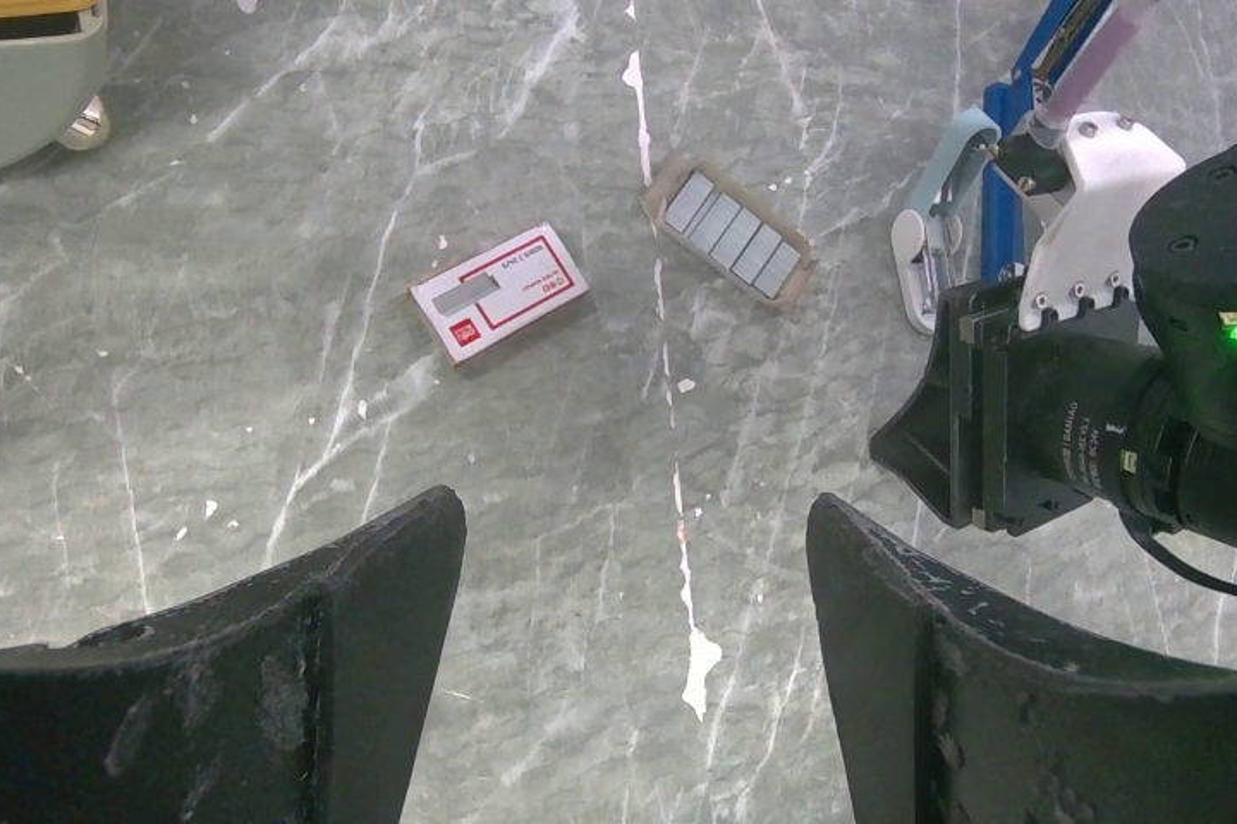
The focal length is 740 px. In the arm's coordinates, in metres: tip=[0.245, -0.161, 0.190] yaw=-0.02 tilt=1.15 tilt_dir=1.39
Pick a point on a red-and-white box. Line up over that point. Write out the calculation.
Red-and-white box: pixel (516, 282)
Where the gripper would land: (506, 548)
Offset right in the picture ≈ -0.005 m
Offset up in the picture ≈ 0.113 m
Picture right, in the arm's axes = (cos(yaw), sin(yaw)) = (cos(-0.02), sin(-0.02)) = (1.000, -0.020)
Picture up, in the arm's axes = (-sin(yaw), cos(yaw)) = (0.020, 1.000)
Move = offset right × picture right + offset up × picture up = -0.005 × (1.000, -0.020) + 0.113 × (0.020, 1.000) = (-0.003, 0.113) m
Goal = tip + move = (0.245, -0.161) + (-0.003, 0.113) = (0.242, -0.048) m
Length of the move = √((-0.003)² + 0.113²) = 0.113 m
Lined up to begin with (within 0.02 m)? 0.113 ≥ 0.02, so no
